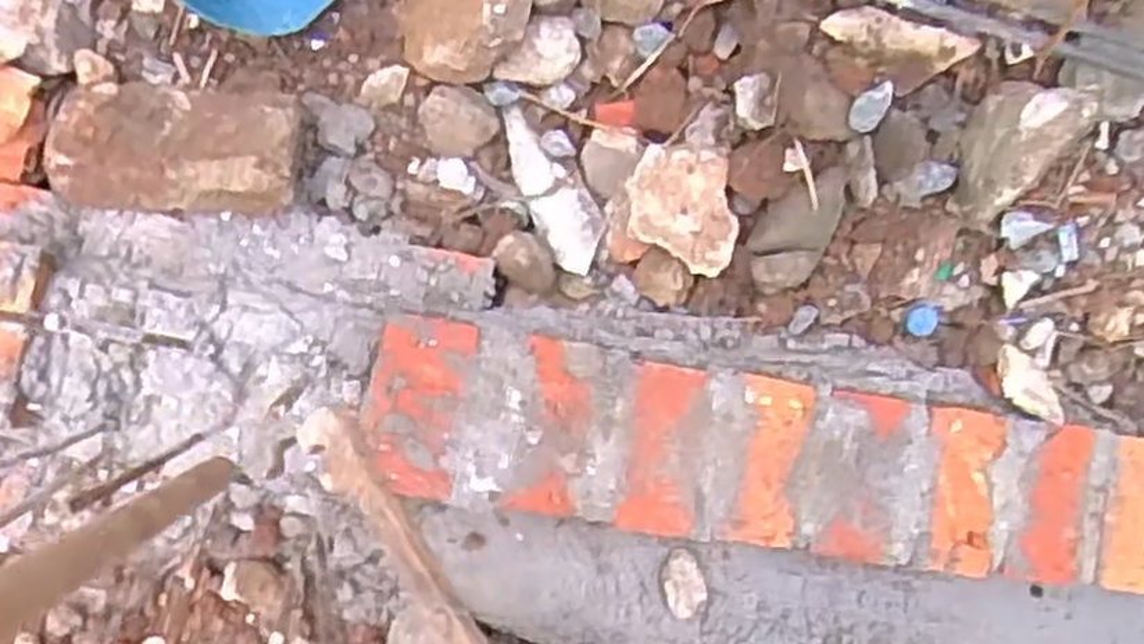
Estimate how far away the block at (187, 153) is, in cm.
91.0
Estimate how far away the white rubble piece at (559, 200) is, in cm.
100.9
